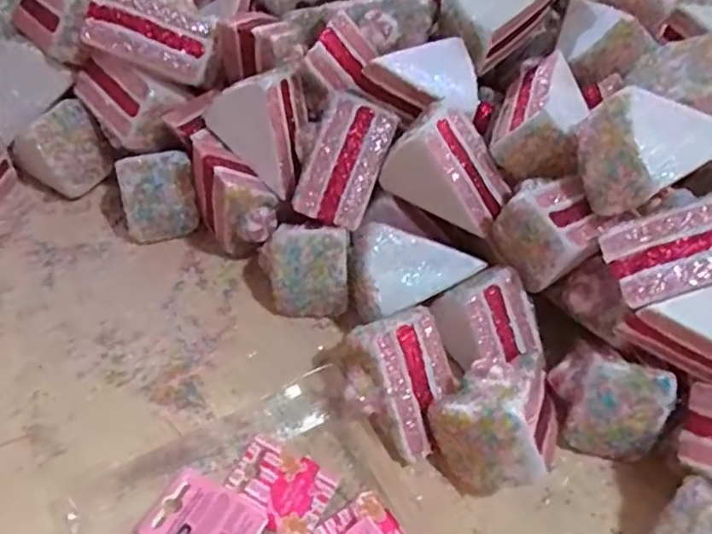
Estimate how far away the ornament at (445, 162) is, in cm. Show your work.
Opposite edges: (398, 138), (509, 197)
Actual size ≈ 8.5 cm
Size in the image = √((509 - 398)² + (197 - 138)²) = 126 px
Focal length ≈ 640 px
Depth = focal length · actual size / size in the image = 640 · 8.5 / 126 = 43.2 cm
